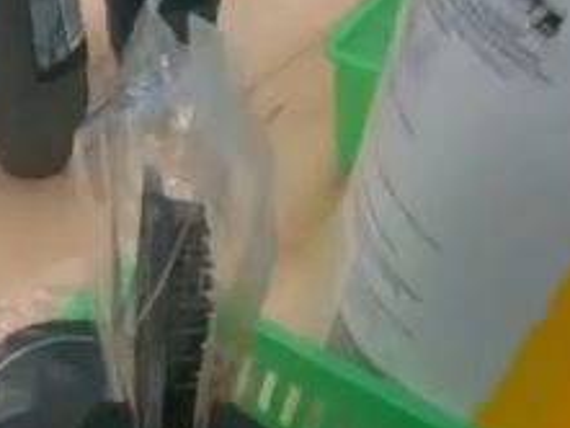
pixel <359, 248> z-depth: 0.21m
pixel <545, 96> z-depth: 0.15m
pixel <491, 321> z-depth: 0.18m
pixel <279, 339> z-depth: 0.21m
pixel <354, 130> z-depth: 0.32m
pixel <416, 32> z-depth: 0.18m
